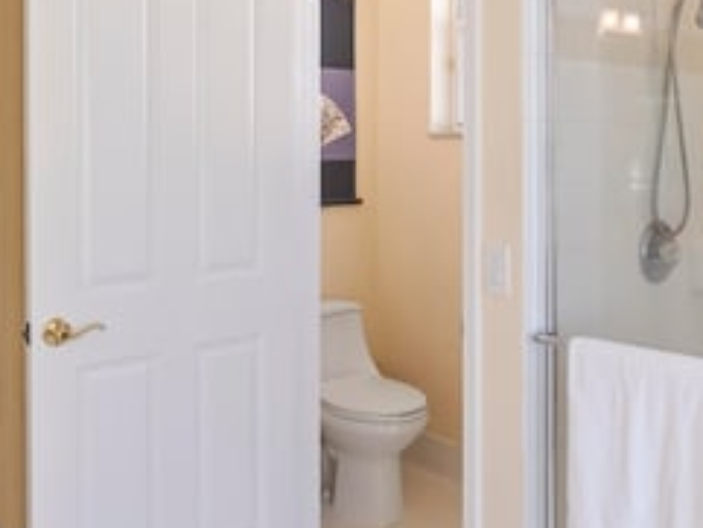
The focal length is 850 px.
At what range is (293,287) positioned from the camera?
103 inches

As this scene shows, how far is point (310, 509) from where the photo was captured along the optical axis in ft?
8.99

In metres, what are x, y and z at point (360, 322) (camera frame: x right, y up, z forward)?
(0.05, -0.22, 3.48)

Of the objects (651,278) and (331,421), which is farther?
(331,421)

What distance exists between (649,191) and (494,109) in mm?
429

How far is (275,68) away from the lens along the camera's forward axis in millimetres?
2466

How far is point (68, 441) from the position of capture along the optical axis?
2.22 m

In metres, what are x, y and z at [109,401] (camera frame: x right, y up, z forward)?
(-0.58, -0.32, 2.29)

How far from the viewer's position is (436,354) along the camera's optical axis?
3.56 meters

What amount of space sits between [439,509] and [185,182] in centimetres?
168

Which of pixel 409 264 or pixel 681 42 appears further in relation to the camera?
pixel 409 264

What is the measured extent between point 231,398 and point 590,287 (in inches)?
42.1

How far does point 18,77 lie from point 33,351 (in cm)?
93

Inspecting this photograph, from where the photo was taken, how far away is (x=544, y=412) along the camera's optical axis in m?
2.04

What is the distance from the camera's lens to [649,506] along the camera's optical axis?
179 cm

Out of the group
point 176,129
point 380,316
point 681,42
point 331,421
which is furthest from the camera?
point 380,316

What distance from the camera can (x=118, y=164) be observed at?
222cm

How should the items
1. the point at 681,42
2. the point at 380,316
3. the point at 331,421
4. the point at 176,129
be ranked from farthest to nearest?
the point at 380,316
the point at 331,421
the point at 176,129
the point at 681,42

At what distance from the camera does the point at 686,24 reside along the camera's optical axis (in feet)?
6.12

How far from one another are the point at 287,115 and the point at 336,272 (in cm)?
128

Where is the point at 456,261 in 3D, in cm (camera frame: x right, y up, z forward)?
(43, 2, 340)

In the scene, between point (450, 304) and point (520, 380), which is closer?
point (520, 380)

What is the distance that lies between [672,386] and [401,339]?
2030 mm
